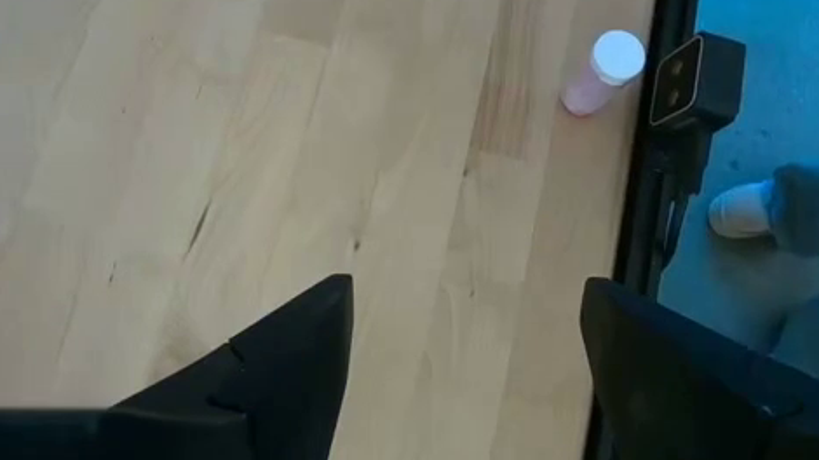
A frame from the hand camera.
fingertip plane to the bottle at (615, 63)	194 mm.
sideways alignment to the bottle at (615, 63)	88 mm right.
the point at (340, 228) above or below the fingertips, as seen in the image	Above.
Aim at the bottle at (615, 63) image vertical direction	Up.
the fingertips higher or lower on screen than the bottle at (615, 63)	Lower.
